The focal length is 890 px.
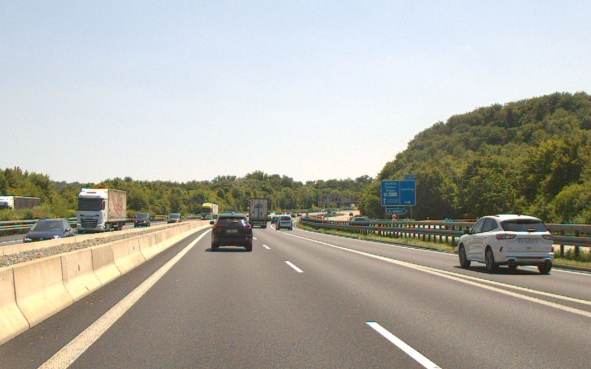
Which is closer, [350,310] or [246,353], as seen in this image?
[246,353]

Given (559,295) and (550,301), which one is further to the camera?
(559,295)

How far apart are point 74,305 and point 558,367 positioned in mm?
8469

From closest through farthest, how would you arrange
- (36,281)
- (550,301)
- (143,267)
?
(36,281)
(550,301)
(143,267)

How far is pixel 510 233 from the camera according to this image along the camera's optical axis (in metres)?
25.4

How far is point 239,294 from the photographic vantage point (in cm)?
1775

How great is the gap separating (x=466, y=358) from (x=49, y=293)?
6911 mm

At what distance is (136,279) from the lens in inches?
850

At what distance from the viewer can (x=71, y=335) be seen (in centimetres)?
1139

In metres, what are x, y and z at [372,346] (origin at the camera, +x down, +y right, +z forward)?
(1.86, 0.92, 10.72)

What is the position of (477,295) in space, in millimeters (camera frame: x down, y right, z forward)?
(2141, 3632, 18060)

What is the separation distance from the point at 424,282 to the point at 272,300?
20.3ft

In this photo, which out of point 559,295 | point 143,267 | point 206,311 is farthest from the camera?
point 143,267

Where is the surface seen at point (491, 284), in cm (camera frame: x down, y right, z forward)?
(228, 468, 2151)

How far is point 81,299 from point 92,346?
17.9ft

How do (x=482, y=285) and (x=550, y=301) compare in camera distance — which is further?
(x=482, y=285)

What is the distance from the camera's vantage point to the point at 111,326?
12.3 meters

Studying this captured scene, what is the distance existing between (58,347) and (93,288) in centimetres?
713

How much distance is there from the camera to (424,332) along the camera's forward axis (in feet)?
39.6

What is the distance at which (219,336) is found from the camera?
11582mm

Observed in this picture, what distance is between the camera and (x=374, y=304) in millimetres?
16074

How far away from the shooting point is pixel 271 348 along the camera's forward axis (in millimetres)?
10470

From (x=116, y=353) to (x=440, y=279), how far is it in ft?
46.3
